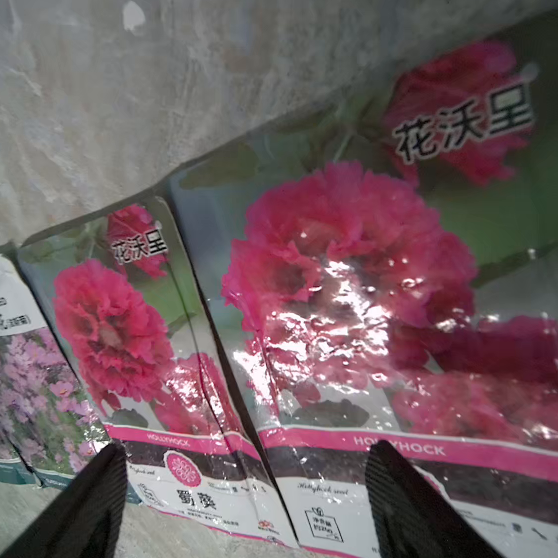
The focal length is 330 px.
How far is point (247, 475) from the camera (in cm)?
16.1
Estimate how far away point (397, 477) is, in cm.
7.8
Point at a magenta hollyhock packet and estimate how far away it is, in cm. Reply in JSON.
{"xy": [109, 276], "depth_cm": 15.1}
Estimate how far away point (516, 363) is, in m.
0.094
